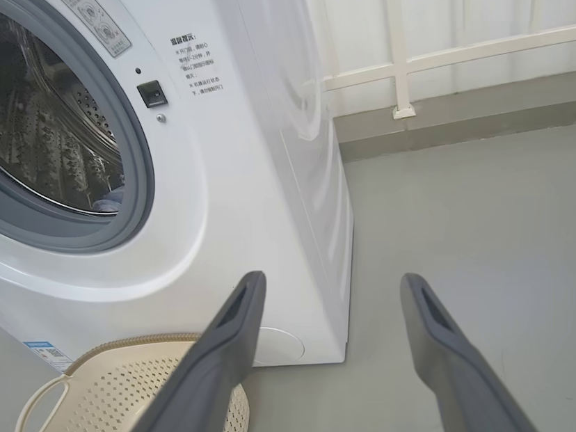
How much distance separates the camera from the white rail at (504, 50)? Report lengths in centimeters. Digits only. 93.6
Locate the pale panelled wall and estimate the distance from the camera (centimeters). (574, 4), 84.6 centimetres
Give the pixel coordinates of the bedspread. no bedspread in this image
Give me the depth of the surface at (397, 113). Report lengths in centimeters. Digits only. 107.3
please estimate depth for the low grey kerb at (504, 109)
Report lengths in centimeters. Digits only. 93.8
